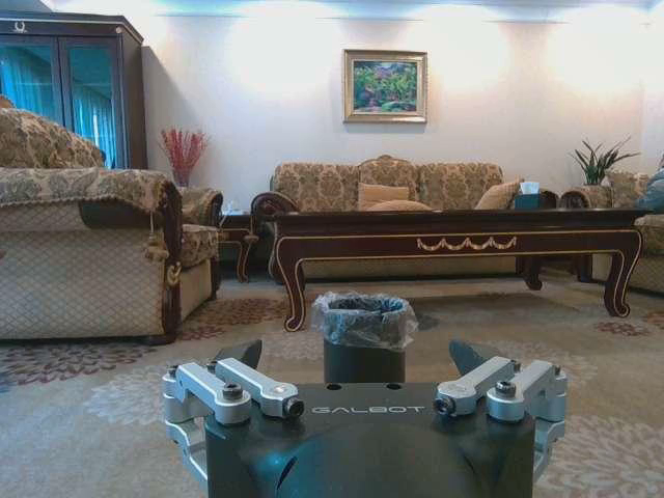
> What depth would a depth sensor at the camera report for point <505, 166>?
It's about 3.96m away.
> From the camera, how far is point <574, 203>?
Point <574, 203> sits about 2.89m away.
> Distance of point <409, 184> from camera < 2m? (Y/N)
N.
> Is point <278, 171> more remote from the camera than point <33, 351>? (Y/N)
Y.
> Is point <614, 33> at less than 2m from the camera? (Y/N)
N.
> I want to know how far point <574, 203> is from point <505, 166>.
Approximately 1.18m.
